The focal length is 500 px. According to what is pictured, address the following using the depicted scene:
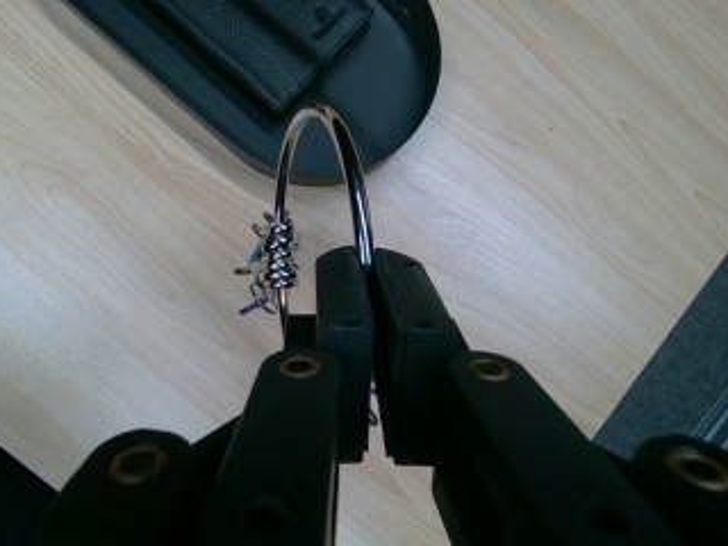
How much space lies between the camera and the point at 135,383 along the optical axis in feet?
0.973

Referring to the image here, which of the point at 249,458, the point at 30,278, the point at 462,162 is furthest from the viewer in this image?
the point at 462,162

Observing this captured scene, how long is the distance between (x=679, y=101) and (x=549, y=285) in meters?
0.165

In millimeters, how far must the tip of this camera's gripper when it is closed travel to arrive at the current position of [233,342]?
216

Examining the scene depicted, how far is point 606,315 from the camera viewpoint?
1.164 ft

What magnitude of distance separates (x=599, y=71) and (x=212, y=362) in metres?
0.332

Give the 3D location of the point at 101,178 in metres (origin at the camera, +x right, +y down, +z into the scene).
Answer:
(-0.165, -0.059, 0.297)

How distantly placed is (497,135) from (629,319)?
15.7 cm

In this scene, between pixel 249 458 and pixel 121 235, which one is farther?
pixel 121 235

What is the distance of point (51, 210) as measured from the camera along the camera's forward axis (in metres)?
0.291

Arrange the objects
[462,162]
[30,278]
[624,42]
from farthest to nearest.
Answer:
[624,42] > [462,162] > [30,278]

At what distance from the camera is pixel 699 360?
3.648 ft

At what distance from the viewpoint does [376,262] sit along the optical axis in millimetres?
116

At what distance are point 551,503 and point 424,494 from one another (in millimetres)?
303

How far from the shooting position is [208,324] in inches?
12.04

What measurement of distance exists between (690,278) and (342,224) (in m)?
0.251

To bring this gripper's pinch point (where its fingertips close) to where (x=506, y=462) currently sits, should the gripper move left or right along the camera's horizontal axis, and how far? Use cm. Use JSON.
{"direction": "right", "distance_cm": 1.6}

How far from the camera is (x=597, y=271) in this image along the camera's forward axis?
1.163 ft

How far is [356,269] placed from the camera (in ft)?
0.355

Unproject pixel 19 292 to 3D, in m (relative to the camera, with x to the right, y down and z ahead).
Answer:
(-0.212, 0.012, 0.286)

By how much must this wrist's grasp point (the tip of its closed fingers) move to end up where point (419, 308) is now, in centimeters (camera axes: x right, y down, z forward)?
(1.0, 0.0, -2.5)

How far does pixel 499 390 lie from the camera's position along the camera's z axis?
0.232 ft

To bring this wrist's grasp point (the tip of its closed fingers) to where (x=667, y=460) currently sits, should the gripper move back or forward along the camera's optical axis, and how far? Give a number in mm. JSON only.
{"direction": "back", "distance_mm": 52}

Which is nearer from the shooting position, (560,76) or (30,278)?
(30,278)

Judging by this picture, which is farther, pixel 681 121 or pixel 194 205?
pixel 681 121

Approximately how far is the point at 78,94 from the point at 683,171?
1.358 ft

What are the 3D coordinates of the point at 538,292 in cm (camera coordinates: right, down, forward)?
(11.7, 1.3, 34.6)
